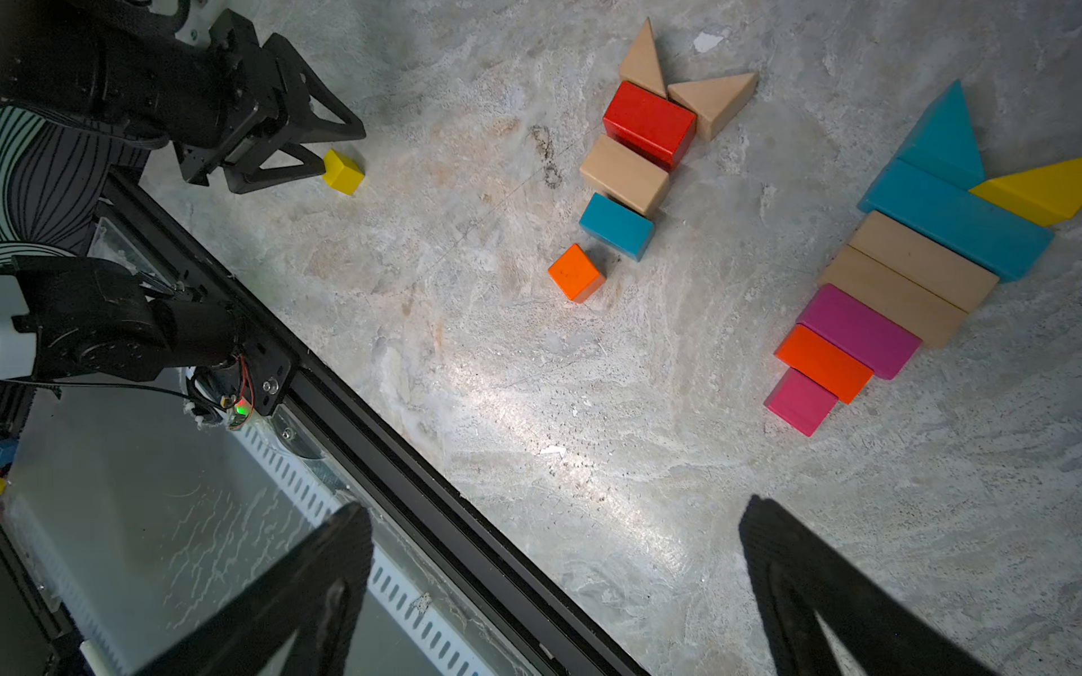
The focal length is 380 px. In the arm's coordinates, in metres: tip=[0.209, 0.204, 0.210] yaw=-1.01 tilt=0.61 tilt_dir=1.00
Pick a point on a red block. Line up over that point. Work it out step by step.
Red block: at (649, 123)
Spot straight below the gripper: (628, 428)
Gap right in the image ≈ 0.020 m
Gap up in the image ≈ 0.208 m
Image right, in the arm's axes = (cos(yaw), sin(yaw)) = (cos(-1.01), sin(-1.01)) = (0.532, -0.847)
Image up, in the arm's axes = (-sin(yaw), cos(yaw)) = (0.847, 0.532)
Move = gap right × image right + gap up × image up = 0.020 × (0.532, -0.847) + 0.208 × (0.847, 0.532) = (0.187, 0.094) m
Target = tip + move = (0.209, 0.204) + (0.187, 0.094) = (0.396, 0.298) m
Distance to move = √(0.187² + 0.094²) = 0.209 m
Lined up to begin with (within 0.02 m)? 0.209 ≥ 0.02, so no
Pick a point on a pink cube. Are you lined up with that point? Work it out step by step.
Pink cube: at (799, 400)
Spot straight below the gripper: (628, 428)
Gap right in the image ≈ 0.112 m
Gap up in the image ≈ 0.024 m
Image right, in the arm's axes = (cos(yaw), sin(yaw)) = (cos(-1.01), sin(-1.01)) = (0.532, -0.847)
Image up, in the arm's axes = (-sin(yaw), cos(yaw)) = (0.847, 0.532)
Move = gap right × image right + gap up × image up = 0.112 × (0.532, -0.847) + 0.024 × (0.847, 0.532) = (0.080, -0.082) m
Target = tip + move = (0.209, 0.204) + (0.080, -0.082) = (0.289, 0.122) m
Distance to move = √(0.080² + (-0.082)²) = 0.115 m
Lined up (within 0.02 m)? 0.115 ≥ 0.02, so no
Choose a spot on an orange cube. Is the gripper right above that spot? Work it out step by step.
Orange cube: at (575, 272)
Spot straight below the gripper: (628, 428)
Gap right in the image ≈ -0.037 m
Gap up in the image ≈ 0.111 m
Image right, in the arm's axes = (cos(yaw), sin(yaw)) = (cos(-1.01), sin(-1.01)) = (0.532, -0.847)
Image up, in the arm's axes = (-sin(yaw), cos(yaw)) = (0.847, 0.532)
Move = gap right × image right + gap up × image up = -0.037 × (0.532, -0.847) + 0.111 × (0.847, 0.532) = (0.074, 0.090) m
Target = tip + move = (0.209, 0.204) + (0.074, 0.090) = (0.283, 0.294) m
Distance to move = √(0.074² + 0.090²) = 0.117 m
Lined up (within 0.02 m)? 0.117 ≥ 0.02, so no
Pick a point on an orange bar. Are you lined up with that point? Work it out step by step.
Orange bar: at (823, 364)
Spot straight below the gripper: (628, 428)
Gap right in the image ≈ 0.127 m
Gap up in the image ≈ 0.046 m
Image right, in the arm's axes = (cos(yaw), sin(yaw)) = (cos(-1.01), sin(-1.01)) = (0.532, -0.847)
Image up, in the arm's axes = (-sin(yaw), cos(yaw)) = (0.847, 0.532)
Move = gap right × image right + gap up × image up = 0.127 × (0.532, -0.847) + 0.046 × (0.847, 0.532) = (0.107, -0.083) m
Target = tip + move = (0.209, 0.204) + (0.107, -0.083) = (0.316, 0.121) m
Distance to move = √(0.107² + (-0.083)²) = 0.135 m
Lined up (within 0.02 m)? 0.135 ≥ 0.02, so no
